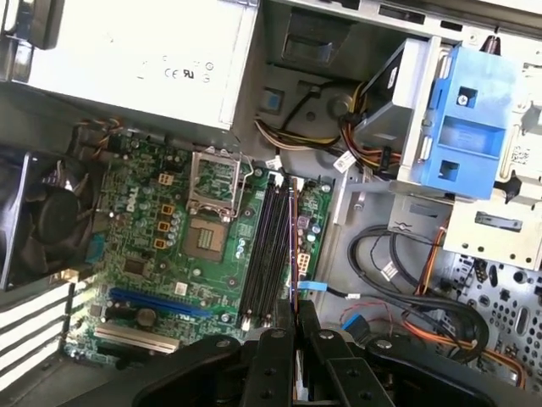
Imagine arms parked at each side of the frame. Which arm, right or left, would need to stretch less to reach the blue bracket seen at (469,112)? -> right
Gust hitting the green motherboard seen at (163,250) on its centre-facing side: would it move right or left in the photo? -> left
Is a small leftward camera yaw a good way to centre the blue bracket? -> no
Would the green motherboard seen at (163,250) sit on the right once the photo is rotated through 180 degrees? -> yes
